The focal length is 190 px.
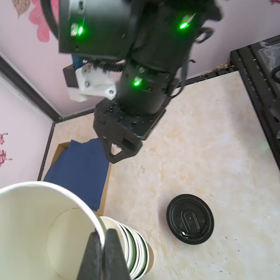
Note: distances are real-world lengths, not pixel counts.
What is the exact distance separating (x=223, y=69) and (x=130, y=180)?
45.2cm

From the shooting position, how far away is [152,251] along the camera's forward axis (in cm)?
44.1

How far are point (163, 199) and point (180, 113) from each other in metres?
0.256

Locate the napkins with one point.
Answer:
(79, 174)

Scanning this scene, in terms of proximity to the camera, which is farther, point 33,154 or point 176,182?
point 33,154

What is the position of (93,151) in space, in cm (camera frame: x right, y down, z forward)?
(-15.0, 3.4, 57.1)

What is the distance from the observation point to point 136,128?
0.214 m

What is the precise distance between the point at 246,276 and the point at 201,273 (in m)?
0.075

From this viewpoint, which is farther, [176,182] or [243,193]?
[176,182]

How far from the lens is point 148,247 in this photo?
0.402m

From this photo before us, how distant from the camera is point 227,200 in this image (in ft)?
1.520

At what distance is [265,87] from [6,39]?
798 millimetres

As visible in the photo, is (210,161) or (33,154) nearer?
(210,161)

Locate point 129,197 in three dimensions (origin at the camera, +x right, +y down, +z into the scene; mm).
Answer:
(-33, 150, 526)

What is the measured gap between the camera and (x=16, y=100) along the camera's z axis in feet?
2.252

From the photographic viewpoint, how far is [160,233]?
463mm

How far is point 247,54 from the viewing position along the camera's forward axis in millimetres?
640

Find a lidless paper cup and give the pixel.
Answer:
(4, 252)

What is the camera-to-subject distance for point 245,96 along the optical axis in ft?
1.891
